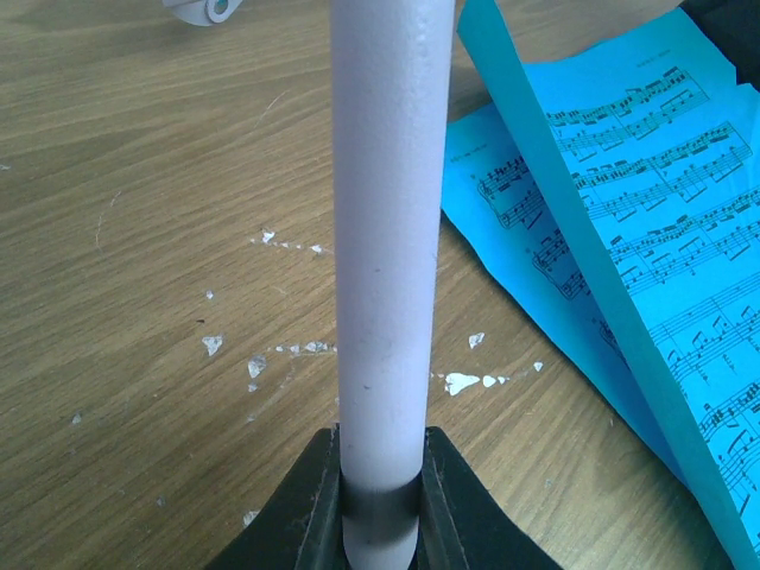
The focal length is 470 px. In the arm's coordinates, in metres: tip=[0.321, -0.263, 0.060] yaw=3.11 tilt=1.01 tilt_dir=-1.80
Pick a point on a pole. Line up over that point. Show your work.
Pole: at (392, 46)
Spot straight below the gripper: (381, 457)
Gap right in the image ≈ -0.019 m (measured in the arm's xy plane; from this camera angle, the point appears right of the landing spot)
Gap up in the image ≈ 0.027 m
Image right, in the arm's axes = (cos(yaw), sin(yaw)) = (cos(3.11), sin(3.11)) = (-1.000, 0.032)
Image up, in the arm's axes = (-sin(yaw), cos(yaw)) = (-0.032, -1.000)
Move = gap right * image right + gap up * image up = -0.019 * (-1.000, 0.032) + 0.027 * (-0.032, -1.000) = (0.018, -0.028) m
Target = tip + move = (0.321, -0.263) + (0.018, -0.028) = (0.339, -0.291) m
Length of the move = sqrt(0.018^2 + (-0.028)^2) = 0.033 m
Lined up before the move (within 0.02 m)? 0.033 >= 0.02, so no
